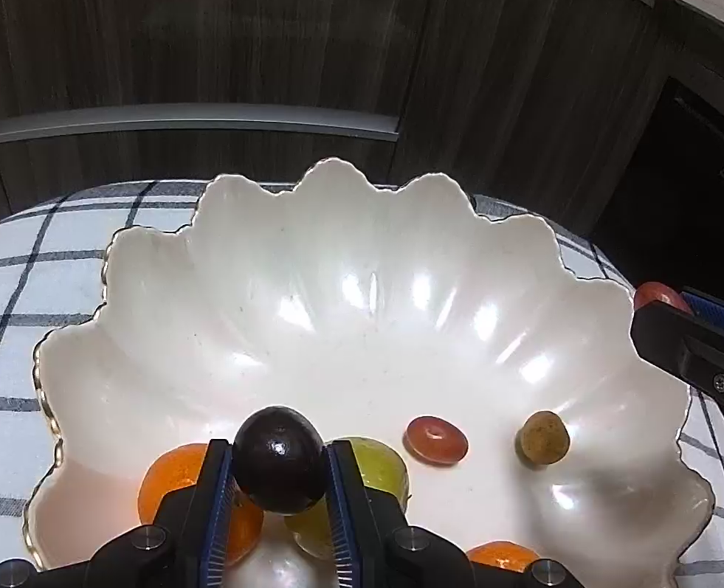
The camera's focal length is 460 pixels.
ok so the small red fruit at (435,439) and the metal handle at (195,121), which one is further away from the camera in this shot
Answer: The metal handle.
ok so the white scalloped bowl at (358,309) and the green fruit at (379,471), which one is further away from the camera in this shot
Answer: The white scalloped bowl.
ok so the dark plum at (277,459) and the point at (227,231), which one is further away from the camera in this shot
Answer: The point at (227,231).
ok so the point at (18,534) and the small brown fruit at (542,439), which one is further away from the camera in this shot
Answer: The small brown fruit at (542,439).
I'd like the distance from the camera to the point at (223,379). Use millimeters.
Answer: Approx. 201 mm.
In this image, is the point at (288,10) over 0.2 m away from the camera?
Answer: Yes.
